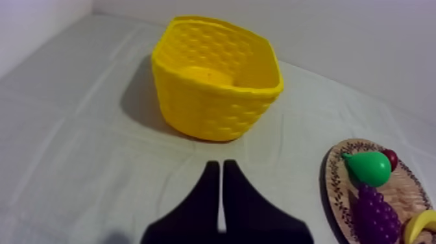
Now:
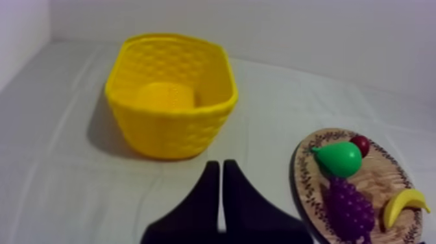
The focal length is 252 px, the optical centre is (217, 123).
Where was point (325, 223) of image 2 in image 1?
[350, 229]
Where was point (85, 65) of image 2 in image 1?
[125, 40]
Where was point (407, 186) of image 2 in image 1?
[427, 208]
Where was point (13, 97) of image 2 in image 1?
[47, 57]
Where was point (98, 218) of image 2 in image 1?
[120, 186]
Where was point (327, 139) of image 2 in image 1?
[357, 149]
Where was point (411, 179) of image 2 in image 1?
[432, 203]
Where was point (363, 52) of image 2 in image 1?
[398, 72]
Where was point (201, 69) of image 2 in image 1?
[244, 60]
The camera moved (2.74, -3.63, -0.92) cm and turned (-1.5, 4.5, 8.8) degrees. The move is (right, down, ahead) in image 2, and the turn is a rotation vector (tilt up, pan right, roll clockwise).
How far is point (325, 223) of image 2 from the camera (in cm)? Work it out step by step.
Same point in image 1: (350, 229)
Lens distortion: too large to triangulate
Depth ≈ 34.2 cm
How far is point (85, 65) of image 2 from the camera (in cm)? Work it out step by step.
Same point in image 1: (125, 40)
Lens distortion: too large to triangulate
Depth ≈ 55.1 cm
